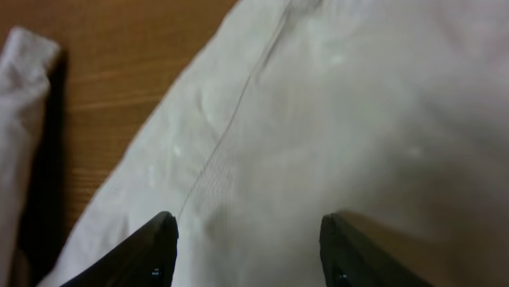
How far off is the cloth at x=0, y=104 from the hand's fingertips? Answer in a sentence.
The separation between the fingertips and the cloth at x=0, y=104 measures 18.5 centimeters.
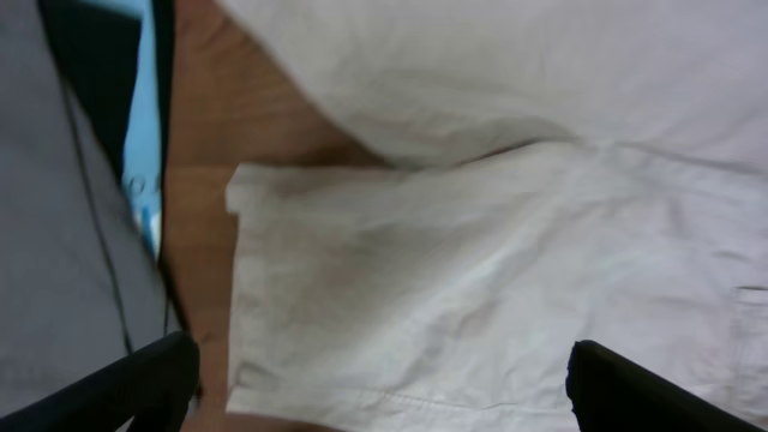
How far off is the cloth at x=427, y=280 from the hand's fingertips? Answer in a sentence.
The separation between the fingertips and the cloth at x=427, y=280 measures 26.8 centimeters.
